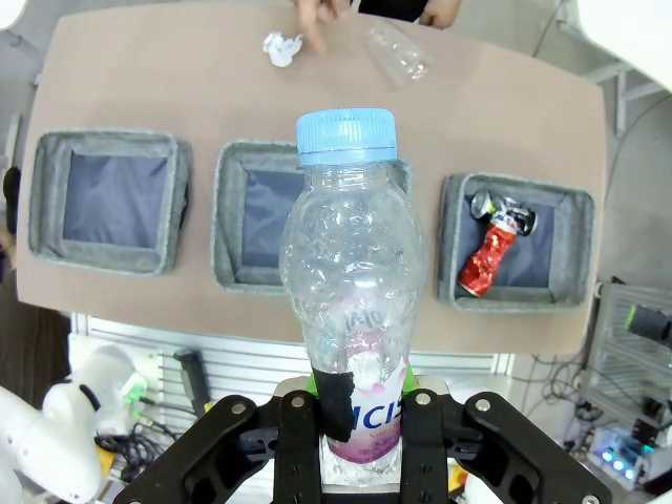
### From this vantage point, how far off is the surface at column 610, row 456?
The estimated depth of the surface at column 610, row 456 from the camera is 165.3cm.

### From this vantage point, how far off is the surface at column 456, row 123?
The estimated depth of the surface at column 456, row 123 from the camera is 62.7cm.

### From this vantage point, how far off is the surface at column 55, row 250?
The estimated depth of the surface at column 55, row 250 from the camera is 56.5cm.

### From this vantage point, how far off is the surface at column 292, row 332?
The estimated depth of the surface at column 292, row 332 from the camera is 63.8cm.

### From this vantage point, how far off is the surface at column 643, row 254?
The estimated depth of the surface at column 643, row 254 from the camera is 167.0cm.

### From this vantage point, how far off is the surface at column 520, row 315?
The estimated depth of the surface at column 520, row 315 from the camera is 67.4cm.

